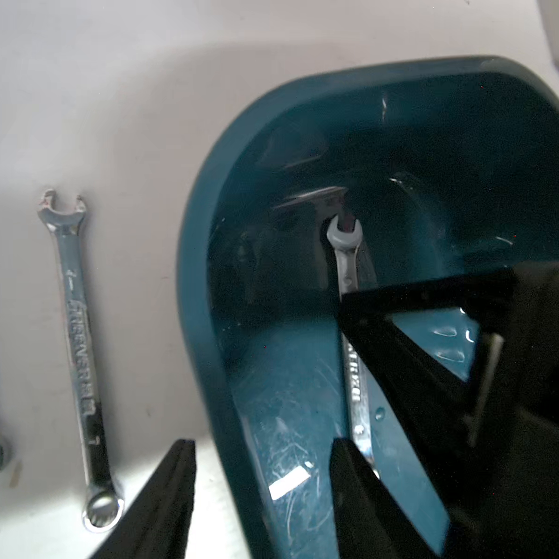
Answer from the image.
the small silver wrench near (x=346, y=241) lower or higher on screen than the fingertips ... Higher.
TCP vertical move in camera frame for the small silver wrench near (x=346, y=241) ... Up.
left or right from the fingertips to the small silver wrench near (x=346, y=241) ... Right.
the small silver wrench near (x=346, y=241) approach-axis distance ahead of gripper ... 69 mm.
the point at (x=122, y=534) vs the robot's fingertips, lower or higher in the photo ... Lower.
